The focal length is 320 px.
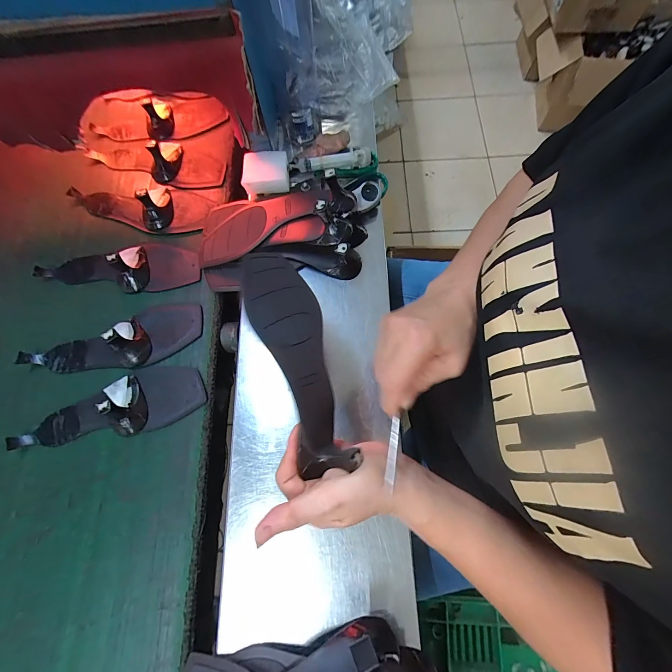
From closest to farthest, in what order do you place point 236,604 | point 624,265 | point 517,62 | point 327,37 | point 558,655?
1. point 624,265
2. point 558,655
3. point 236,604
4. point 327,37
5. point 517,62

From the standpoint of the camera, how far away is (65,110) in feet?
1.352

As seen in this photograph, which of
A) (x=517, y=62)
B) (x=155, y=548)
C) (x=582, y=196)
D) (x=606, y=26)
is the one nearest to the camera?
(x=582, y=196)

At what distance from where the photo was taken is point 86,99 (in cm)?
40.0

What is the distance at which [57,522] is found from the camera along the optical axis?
1.193ft

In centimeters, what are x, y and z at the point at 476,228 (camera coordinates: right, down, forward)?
(15.7, -12.0, 35.3)

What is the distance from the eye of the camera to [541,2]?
57.60 inches

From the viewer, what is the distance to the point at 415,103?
1.684 metres

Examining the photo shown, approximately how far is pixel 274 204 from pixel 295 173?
3.51 inches

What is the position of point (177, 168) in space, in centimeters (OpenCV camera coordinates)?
(-25.7, -27.2, 51.1)

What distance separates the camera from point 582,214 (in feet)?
0.659

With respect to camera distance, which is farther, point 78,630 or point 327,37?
point 327,37

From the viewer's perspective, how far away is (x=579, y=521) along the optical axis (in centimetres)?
16.6

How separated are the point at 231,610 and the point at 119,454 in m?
0.216

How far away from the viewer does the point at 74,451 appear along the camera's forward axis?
387 millimetres

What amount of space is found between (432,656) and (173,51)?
852 mm

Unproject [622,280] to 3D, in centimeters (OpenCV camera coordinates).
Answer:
(15.6, -3.0, 17.2)

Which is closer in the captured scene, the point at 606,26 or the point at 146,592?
the point at 146,592

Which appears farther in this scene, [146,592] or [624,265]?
[146,592]

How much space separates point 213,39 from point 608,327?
441 mm

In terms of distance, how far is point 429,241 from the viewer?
4.612 ft

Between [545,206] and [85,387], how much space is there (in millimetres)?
535

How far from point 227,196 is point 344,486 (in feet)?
1.517
